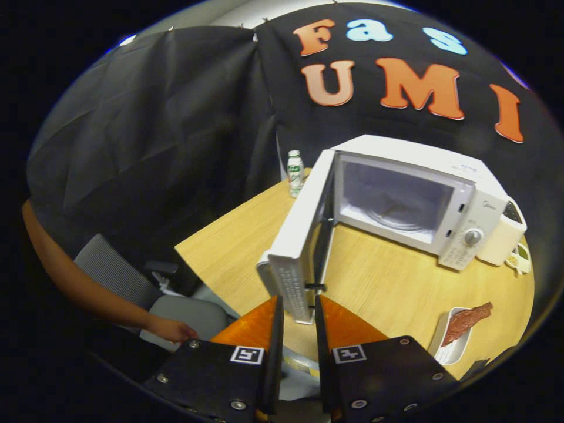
I'm trying to tell which is farther from the camera, the small white bottle located at (295, 171) or the round turntable located at (402, 220).
=> small white bottle
The wooden table located at (385, 288) — depth in inches? Leave out the unit.
=> 13.5
Could you check if the grey chair located at (150, 294) is closer to the camera than 15 inches? Return a boolean.
=> False
Which is nearer to the camera, would you say: the spot at pixel (354, 259) or the spot at pixel (272, 184)?
=> spot at pixel (354, 259)
Length of the straight line joining the spot at pixel (272, 184) and the round turntable located at (402, 220) in inches? Leave out the unit.
=> 34.1
If I'm looking through this camera, how far away is the microwave located at (420, 200) in inches? Leave out the unit.
=> 20.0
Give the 3D distance separating the wooden table located at (385, 288) and the grey chair located at (150, 294). Measure in inches. Leave out the unit.
=> 39.3
